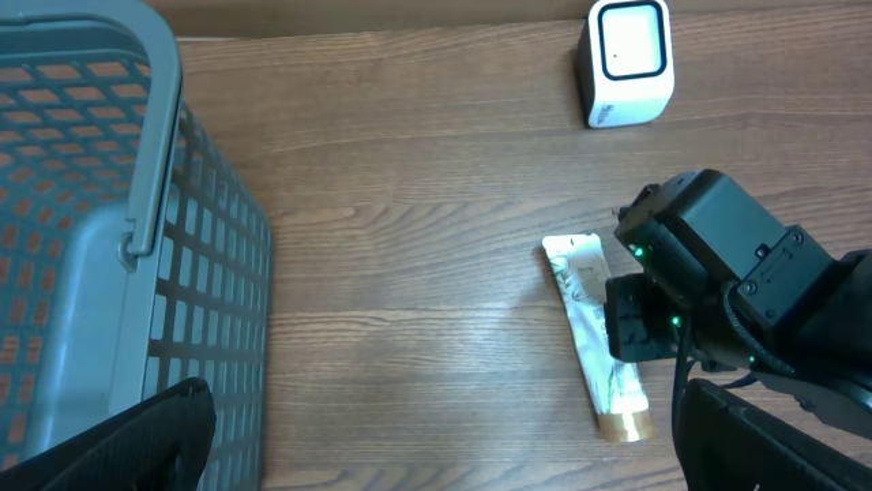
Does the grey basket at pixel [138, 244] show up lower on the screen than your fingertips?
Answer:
No.
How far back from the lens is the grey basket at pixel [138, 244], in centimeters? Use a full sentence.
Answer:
Looking through the camera, the grey basket is about 22.6 cm away.
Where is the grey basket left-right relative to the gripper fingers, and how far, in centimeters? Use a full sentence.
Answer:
I need to move sideways to line up with the grey basket, and the move is 15.4 cm left.
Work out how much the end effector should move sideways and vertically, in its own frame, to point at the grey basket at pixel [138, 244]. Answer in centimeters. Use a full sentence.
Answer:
To line the gripper up with the grey basket at pixel [138, 244] in its own frame, it should move 15.4 cm left and 2.6 cm down.
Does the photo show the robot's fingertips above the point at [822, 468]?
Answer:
Yes.
